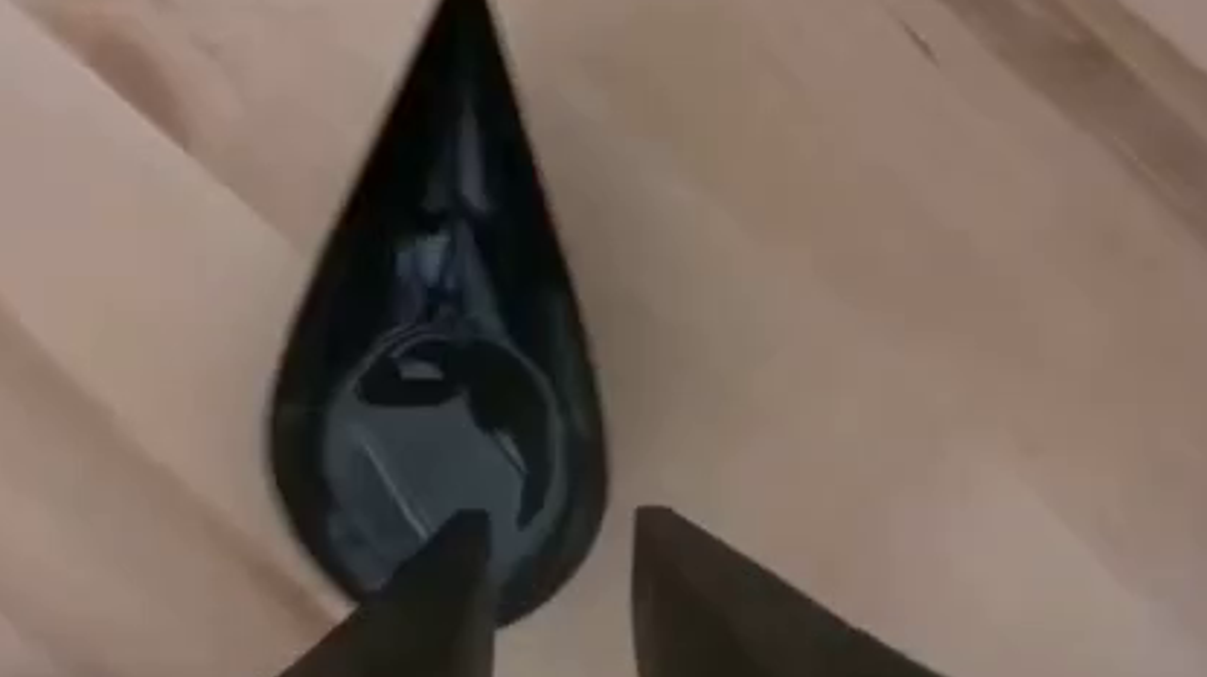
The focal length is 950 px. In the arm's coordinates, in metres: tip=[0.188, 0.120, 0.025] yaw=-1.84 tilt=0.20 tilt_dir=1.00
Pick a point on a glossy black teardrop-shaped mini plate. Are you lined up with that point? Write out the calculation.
Glossy black teardrop-shaped mini plate: at (437, 355)
Spot straight below the gripper: (587, 467)
Offset right in the picture ≈ -0.020 m
Offset up in the picture ≈ 0.016 m
Picture right, in the arm's axes = (cos(yaw), sin(yaw)) = (cos(-1.84), sin(-1.84)) = (-0.266, -0.964)
Picture up, in the arm's axes = (-sin(yaw), cos(yaw)) = (0.964, -0.266)
Move = offset right × picture right + offset up × picture up = -0.020 × (-0.266, -0.964) + 0.016 × (0.964, -0.266) = (0.021, 0.015) m
Target = tip + move = (0.188, 0.120) + (0.021, 0.015) = (0.209, 0.135) m
Length of the move = √(0.021² + 0.015²) = 0.026 m
Lined up (within 0.02 m)? 0.026 ≥ 0.02, so no
